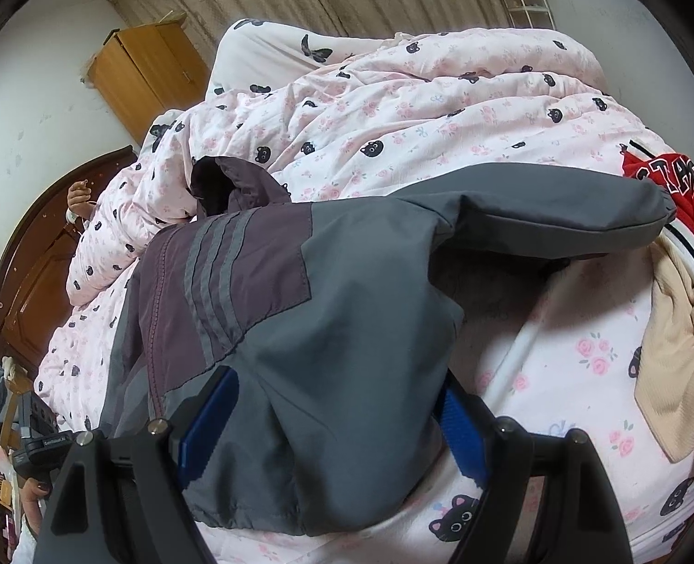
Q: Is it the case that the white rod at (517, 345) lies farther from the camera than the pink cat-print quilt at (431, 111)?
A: nope
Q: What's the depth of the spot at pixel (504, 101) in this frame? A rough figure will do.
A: 30 cm
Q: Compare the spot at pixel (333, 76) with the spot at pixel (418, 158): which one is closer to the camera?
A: the spot at pixel (418, 158)
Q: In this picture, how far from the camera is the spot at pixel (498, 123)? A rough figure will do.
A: 30 cm
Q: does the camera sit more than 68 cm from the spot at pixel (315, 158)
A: nope
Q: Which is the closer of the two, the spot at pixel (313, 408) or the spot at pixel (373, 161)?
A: the spot at pixel (313, 408)
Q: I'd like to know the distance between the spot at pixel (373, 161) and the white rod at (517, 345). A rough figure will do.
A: 29 cm
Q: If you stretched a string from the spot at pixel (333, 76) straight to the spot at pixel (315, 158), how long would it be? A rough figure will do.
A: 23 cm
